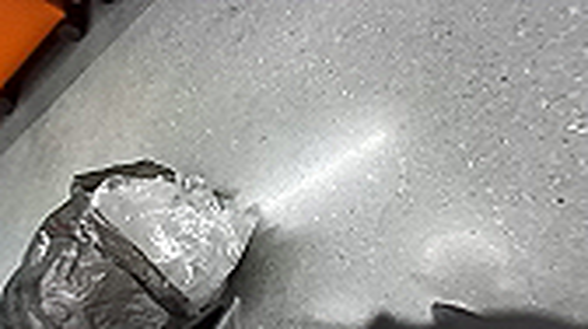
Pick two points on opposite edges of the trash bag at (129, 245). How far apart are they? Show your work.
Real span: about 26.1 cm
Opposite edges: (29, 245), (243, 245)
Span in pixels = 243 - 29 = 214 px
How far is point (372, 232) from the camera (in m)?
0.418
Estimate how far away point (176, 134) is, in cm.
66.1
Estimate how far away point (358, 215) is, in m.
0.434
